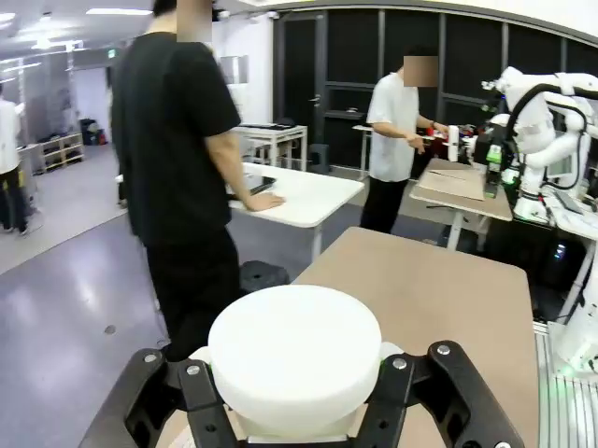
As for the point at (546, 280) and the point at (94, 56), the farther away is the point at (94, 56).
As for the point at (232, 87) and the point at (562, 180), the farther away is the point at (232, 87).
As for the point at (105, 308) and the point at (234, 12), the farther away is the point at (234, 12).
